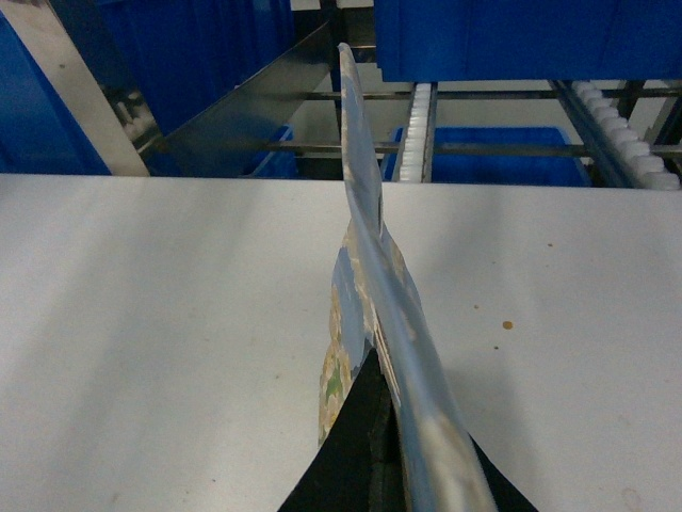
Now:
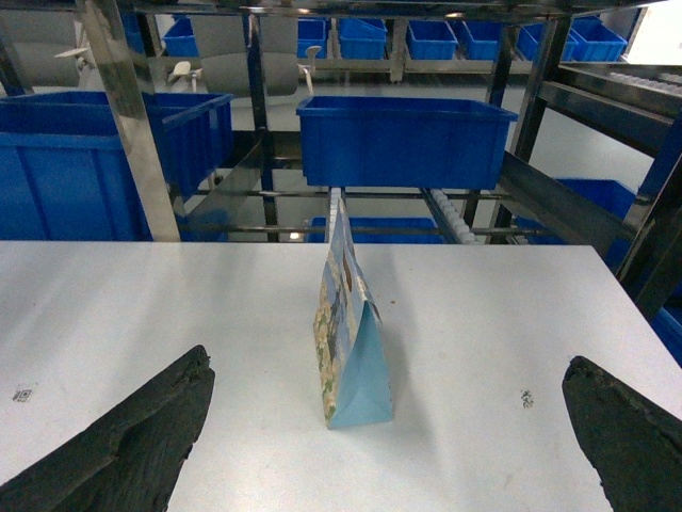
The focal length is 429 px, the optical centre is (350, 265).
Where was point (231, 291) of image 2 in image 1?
[198, 276]
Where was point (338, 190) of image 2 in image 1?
[427, 87]
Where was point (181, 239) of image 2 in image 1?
[149, 172]
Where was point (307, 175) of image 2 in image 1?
[382, 67]
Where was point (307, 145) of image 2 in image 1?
[383, 24]
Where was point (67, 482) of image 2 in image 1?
on the gripper
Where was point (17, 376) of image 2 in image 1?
out of view
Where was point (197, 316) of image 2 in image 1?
[129, 324]
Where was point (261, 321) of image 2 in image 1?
[233, 348]
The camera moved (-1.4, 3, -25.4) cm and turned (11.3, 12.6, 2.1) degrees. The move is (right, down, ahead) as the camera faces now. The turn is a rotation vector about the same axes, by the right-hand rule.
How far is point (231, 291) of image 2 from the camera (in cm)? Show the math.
Match in image 1: (198, 276)
Lens distortion: small
Without the rotation = (198, 276) rotated by (-11.3, -12.6, -2.1) degrees = (76, 377)
Shift in x = 76 - 231 = -155 px
Pixels from centre = 76 - 350 = -274 px
Depth = (focal length * move right - pixels from centre * move ahead) / shift = (429 * (-1.4) - (-274) * (-25.4)) / (-155) = (-600.6 - 6959.6) / (-155) = -7560.2 / (-155) = 48.8 cm
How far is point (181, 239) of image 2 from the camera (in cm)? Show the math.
Match in image 1: (149, 172)
Lens distortion: small
Without the rotation = (149, 172) rotated by (-11.3, -12.6, -2.1) degrees = (23, 262)
Shift in x = 23 - 181 = -158 px
Pixels from centre = 23 - 350 = -327 px
Depth = (focal length * move right - pixels from centre * move ahead) / shift = (429 * (-1.4) - (-327) * (-25.4)) / (-158) = (-600.6 - 8305.8) / (-158) = -8906.4 / (-158) = 56.4 cm
